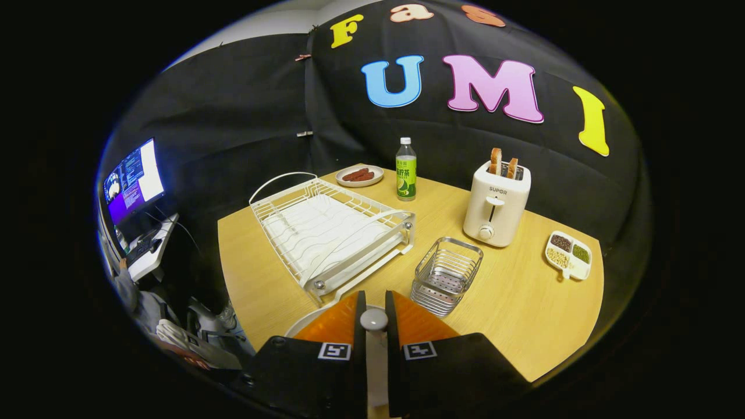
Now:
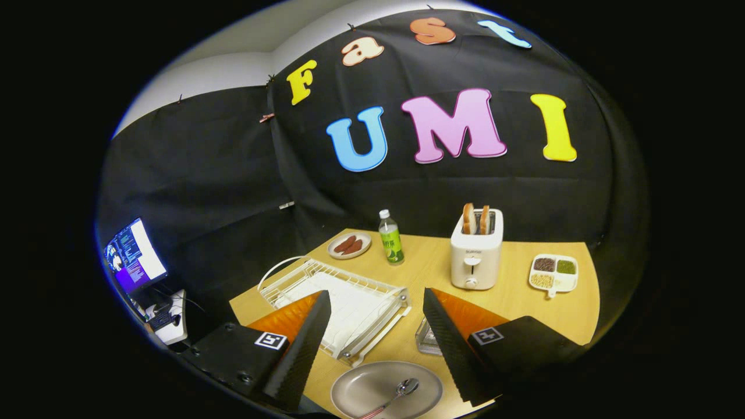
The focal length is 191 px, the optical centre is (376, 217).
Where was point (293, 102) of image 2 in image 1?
[333, 46]
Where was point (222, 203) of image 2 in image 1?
[238, 127]
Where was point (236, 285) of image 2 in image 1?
[233, 207]
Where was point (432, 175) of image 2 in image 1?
[462, 124]
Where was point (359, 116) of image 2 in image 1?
[398, 61]
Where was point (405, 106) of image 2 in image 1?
[447, 59]
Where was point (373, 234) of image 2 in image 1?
[387, 171]
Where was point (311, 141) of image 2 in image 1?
[343, 79]
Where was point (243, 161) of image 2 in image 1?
[269, 90]
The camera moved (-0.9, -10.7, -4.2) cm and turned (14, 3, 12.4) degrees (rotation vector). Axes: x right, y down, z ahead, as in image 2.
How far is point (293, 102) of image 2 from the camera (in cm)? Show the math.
Same point in image 1: (333, 46)
Lens distortion: too large to triangulate
Depth ≈ 85.7 cm
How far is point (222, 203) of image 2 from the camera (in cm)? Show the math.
Same point in image 1: (238, 127)
Lens distortion: too large to triangulate
Depth ≈ 78.1 cm
